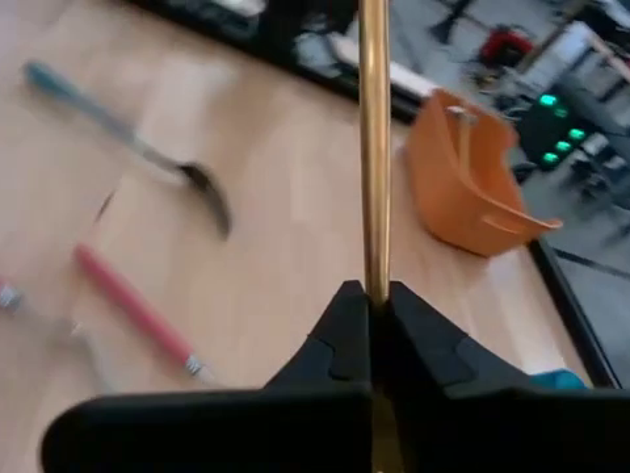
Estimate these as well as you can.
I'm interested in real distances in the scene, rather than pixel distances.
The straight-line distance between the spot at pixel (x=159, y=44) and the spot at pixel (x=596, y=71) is 399.4cm.
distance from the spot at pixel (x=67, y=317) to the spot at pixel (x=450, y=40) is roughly 465.8cm
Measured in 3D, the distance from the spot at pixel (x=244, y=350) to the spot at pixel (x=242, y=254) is 7.8cm.
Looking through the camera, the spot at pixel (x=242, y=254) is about 32.8cm away.
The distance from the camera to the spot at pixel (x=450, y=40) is 417.7cm.
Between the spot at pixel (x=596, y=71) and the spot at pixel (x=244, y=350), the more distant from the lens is the spot at pixel (x=596, y=71).
